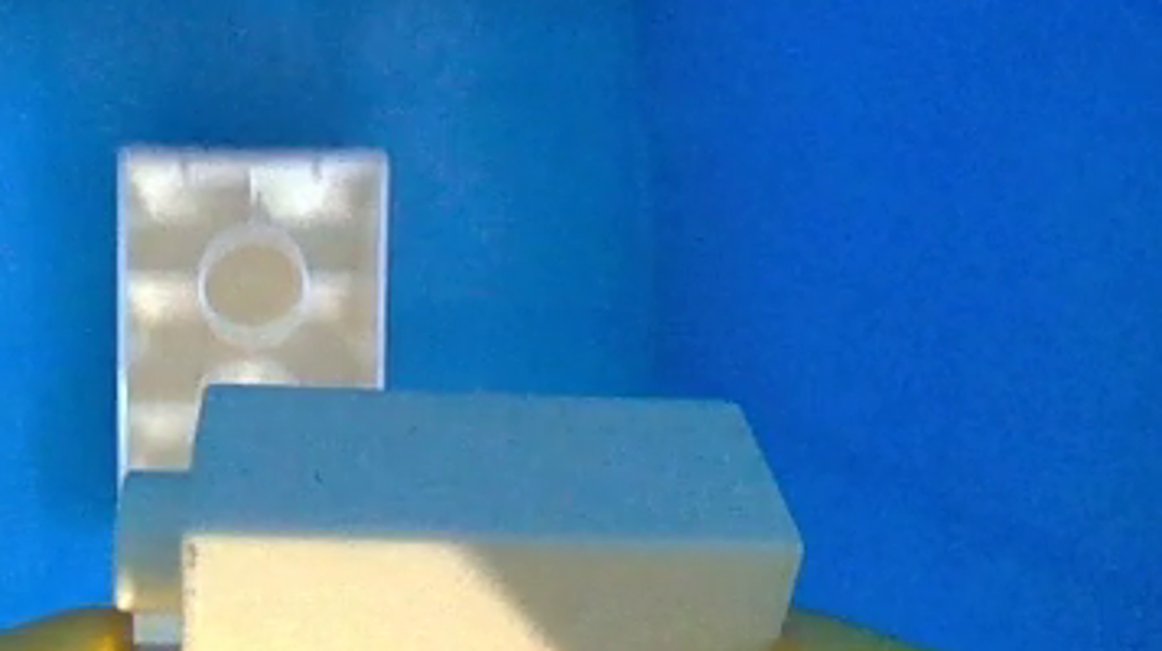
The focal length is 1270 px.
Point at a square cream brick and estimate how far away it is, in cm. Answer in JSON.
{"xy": [486, 623], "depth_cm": 8.0}
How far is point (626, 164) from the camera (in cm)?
18.0
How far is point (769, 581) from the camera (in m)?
0.080
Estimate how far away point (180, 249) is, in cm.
15.1
